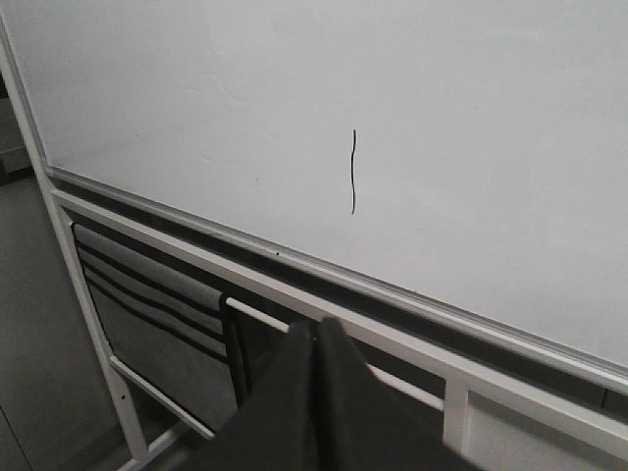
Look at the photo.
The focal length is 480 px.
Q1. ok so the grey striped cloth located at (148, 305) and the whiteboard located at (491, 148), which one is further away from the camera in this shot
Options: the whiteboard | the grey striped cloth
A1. the grey striped cloth

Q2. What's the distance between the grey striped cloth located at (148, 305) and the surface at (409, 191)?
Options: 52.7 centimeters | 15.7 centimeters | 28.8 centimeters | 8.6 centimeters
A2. 52.7 centimeters

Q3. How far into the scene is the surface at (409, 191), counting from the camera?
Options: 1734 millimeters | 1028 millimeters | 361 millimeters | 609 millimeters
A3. 361 millimeters

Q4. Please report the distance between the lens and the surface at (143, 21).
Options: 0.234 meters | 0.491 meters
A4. 0.491 meters

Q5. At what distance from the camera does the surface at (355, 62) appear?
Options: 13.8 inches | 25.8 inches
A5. 13.8 inches

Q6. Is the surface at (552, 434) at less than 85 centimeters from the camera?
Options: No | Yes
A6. Yes

